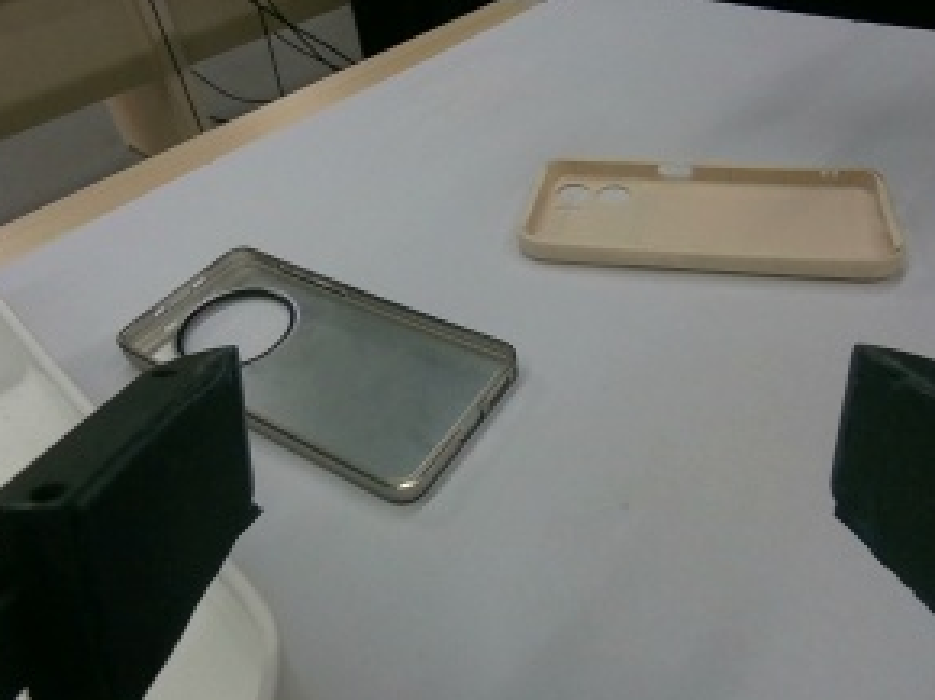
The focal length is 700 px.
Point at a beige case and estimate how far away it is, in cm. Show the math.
Location: (649, 214)
Edges: (527, 213), (895, 225)
Size in pixels = √((895 − 527)² + (225 − 213)²) = 368 px
Real size ≈ 16.9 cm
Depth = focal length × real size ÷ size in pixels = 700 × 16.9 ÷ 368 = 32.1 cm
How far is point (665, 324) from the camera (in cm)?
28.9
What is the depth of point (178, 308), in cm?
33.1
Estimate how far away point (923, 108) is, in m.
0.403
